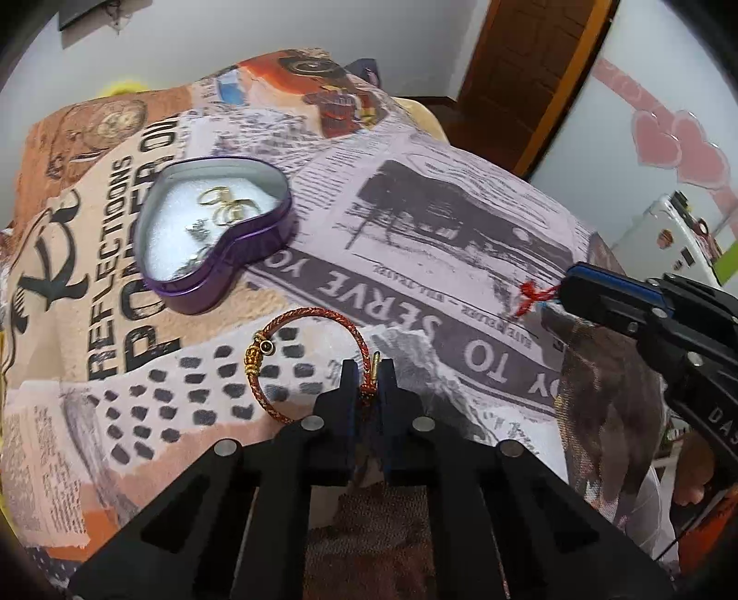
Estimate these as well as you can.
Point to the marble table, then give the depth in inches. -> no marble table in view
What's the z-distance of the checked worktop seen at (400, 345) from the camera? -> not in view
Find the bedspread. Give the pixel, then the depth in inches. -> (438, 222), 7.1 inches
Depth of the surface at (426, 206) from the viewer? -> 7.4 inches
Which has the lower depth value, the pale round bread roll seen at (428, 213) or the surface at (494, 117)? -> not in this picture
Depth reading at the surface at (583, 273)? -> 3.9 inches
